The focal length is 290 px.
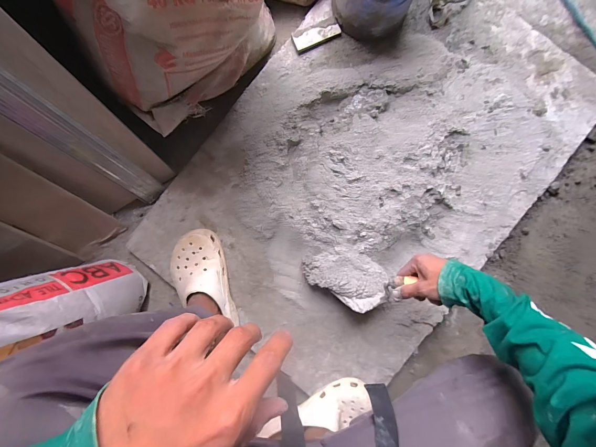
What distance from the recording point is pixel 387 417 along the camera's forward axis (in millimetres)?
376

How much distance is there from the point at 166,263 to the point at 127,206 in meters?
0.161

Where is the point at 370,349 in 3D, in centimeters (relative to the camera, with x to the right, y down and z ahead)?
(15.7, 27.5, 63.7)

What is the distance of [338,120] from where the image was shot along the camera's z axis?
0.615 metres

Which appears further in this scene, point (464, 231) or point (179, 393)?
point (464, 231)

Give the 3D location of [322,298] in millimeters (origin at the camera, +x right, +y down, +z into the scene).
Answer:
(54, 162, 633)

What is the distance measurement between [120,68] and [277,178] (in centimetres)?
31.2

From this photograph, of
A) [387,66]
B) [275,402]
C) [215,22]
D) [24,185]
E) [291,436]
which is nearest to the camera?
[275,402]

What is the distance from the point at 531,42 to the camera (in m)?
0.632

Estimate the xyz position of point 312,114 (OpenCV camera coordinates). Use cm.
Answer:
(3.1, -23.1, 61.7)

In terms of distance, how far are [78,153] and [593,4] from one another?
3.695ft

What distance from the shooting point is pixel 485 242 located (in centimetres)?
63.2

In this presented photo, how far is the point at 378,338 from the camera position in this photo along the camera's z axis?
63.5cm

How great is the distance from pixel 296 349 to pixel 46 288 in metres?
0.470

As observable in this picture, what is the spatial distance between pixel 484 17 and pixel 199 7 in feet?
1.973

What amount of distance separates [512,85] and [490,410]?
0.634 metres

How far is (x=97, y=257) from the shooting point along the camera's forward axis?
2.173 ft

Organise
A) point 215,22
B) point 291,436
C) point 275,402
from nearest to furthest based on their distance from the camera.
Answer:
point 275,402
point 291,436
point 215,22

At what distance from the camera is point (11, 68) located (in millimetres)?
384

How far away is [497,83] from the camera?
0.631 metres

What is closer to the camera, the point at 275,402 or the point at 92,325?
the point at 275,402

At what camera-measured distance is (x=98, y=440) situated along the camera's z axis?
0.147m

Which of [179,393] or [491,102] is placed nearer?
[179,393]
